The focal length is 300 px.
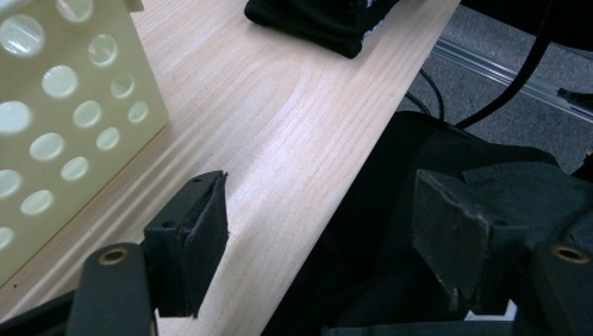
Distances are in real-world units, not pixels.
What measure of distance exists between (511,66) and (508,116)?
29.2cm

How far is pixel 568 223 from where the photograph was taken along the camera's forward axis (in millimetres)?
225

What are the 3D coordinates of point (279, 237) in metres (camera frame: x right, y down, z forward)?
(-0.007, 0.028, 0.124)

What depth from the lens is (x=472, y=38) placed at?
1337 mm

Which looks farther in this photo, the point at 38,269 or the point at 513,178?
the point at 513,178

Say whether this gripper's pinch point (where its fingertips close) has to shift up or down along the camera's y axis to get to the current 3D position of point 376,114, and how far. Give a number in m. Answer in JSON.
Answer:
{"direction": "up", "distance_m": 0.035}

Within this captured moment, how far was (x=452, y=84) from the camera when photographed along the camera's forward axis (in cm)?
119.9

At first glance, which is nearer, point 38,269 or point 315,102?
point 38,269

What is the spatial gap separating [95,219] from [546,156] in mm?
338

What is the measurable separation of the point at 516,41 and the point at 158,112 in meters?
1.70

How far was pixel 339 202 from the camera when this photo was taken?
0.440 feet

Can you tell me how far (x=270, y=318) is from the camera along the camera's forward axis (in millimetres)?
112

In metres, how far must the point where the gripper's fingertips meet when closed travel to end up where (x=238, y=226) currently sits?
0.04

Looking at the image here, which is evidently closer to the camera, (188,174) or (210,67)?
(188,174)

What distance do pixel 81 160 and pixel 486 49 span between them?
5.217 ft

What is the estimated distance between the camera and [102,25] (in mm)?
88

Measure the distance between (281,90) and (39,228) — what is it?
0.12 meters

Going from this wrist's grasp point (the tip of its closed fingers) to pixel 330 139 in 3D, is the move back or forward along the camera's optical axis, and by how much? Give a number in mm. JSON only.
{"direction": "forward", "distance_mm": 35}

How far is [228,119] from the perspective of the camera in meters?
0.15

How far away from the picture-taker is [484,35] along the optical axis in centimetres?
135.4

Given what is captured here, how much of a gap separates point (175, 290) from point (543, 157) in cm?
31.9

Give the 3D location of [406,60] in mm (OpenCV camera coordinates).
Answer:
(64, -63, 177)

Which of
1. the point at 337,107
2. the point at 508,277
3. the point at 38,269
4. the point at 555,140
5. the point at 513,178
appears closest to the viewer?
the point at 508,277

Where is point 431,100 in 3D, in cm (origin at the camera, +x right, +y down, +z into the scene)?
(51.7, -26.2, 116.2)

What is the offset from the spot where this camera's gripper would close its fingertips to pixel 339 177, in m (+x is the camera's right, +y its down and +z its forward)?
(0.010, -0.003, 0.026)

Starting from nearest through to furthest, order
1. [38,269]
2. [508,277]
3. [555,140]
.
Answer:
[508,277]
[38,269]
[555,140]

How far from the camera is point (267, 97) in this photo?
0.514 ft
